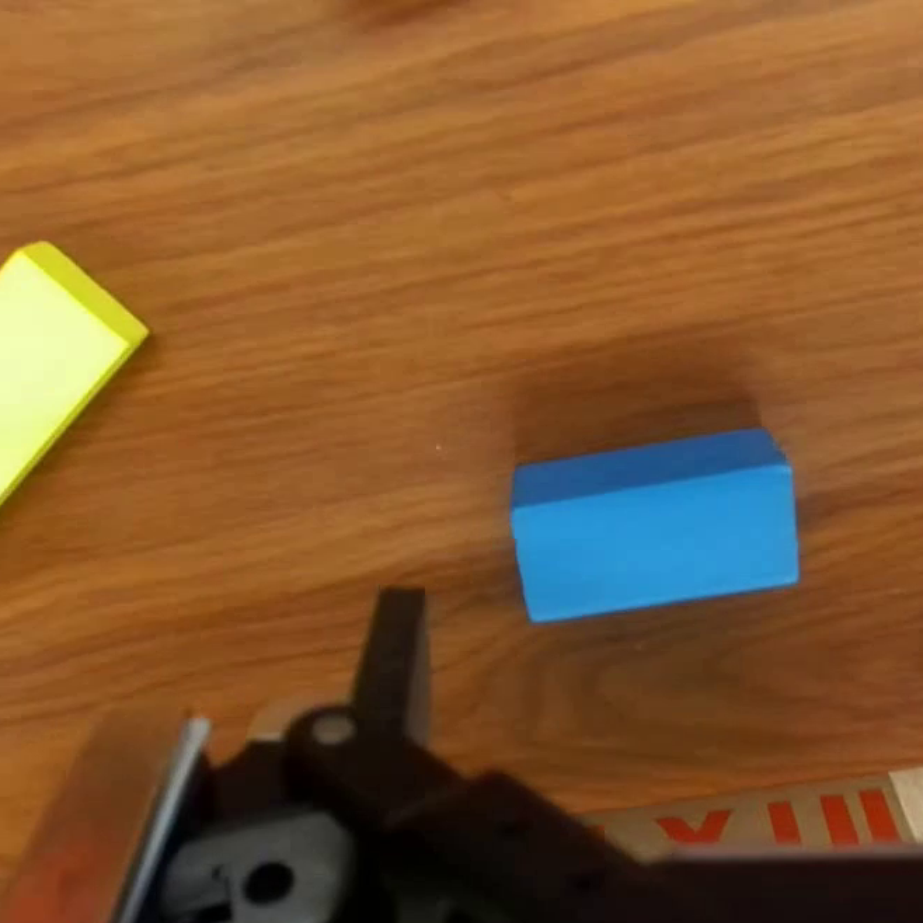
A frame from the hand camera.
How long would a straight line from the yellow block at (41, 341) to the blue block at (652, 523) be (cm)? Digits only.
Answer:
13.6
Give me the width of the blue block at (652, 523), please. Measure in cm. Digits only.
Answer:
3.7
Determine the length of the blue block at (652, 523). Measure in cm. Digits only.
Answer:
5.9
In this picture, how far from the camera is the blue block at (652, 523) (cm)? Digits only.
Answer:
21.8
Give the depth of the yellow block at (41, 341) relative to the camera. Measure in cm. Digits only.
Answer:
22.0
